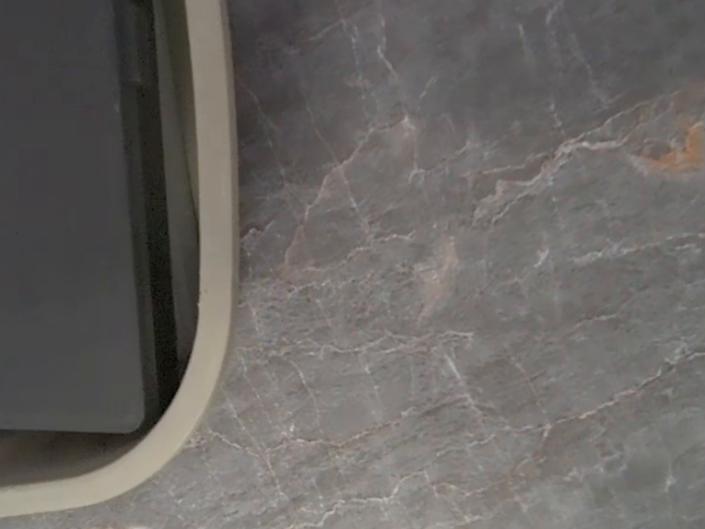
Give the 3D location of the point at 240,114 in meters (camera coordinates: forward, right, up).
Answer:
(0.215, -0.038, 0.046)

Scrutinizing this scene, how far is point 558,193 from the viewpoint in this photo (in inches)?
8.10

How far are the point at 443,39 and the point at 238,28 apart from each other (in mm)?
66

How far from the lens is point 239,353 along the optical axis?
21.7cm

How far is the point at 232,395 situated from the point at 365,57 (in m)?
0.114

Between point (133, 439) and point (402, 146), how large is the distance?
0.392 ft

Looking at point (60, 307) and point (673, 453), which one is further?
point (673, 453)

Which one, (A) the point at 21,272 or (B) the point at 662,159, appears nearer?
(A) the point at 21,272

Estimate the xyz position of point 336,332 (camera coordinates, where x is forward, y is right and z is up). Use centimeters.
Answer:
(21.3, -0.6, -2.3)

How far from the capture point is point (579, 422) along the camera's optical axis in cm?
20.6

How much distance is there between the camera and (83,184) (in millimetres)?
163

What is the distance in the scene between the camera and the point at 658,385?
204 mm

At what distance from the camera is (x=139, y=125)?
0.553 ft

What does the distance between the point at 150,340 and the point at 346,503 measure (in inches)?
3.72

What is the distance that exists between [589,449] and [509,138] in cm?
9.7

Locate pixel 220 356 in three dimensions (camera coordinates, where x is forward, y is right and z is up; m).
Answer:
(0.154, -0.034, -0.022)

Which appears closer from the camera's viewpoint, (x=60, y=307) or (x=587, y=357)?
(x=60, y=307)

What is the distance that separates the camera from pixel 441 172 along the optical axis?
0.686 ft

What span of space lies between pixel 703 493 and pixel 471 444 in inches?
2.86

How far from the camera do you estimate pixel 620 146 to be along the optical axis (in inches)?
8.03

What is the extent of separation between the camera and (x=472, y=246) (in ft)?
0.684
